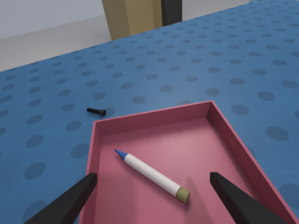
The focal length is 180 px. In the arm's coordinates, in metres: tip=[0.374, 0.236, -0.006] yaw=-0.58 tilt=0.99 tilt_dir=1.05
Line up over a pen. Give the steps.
Pen: pixel (155, 177)
Where the gripper would land if lowered straight down: (158, 203)
Error right in the image ~ -0.001 m
Error up in the image ~ 0.018 m
Image right, in the arm's axes = (cos(yaw), sin(yaw)) = (cos(-0.58), sin(-0.58)) = (0.836, -0.548)
Image up, in the arm's axes = (-sin(yaw), cos(yaw)) = (0.548, 0.836)
Move = error right * image right + error up * image up = -0.001 * (0.836, -0.548) + 0.018 * (0.548, 0.836) = (0.009, 0.016) m
Goal = tip + move = (0.374, 0.236) + (0.009, 0.016) = (0.383, 0.252) m
Length of the move = sqrt(0.009**2 + 0.016**2) = 0.018 m
Already lined up (within 0.02 m)? 0.018 < 0.02, so yes
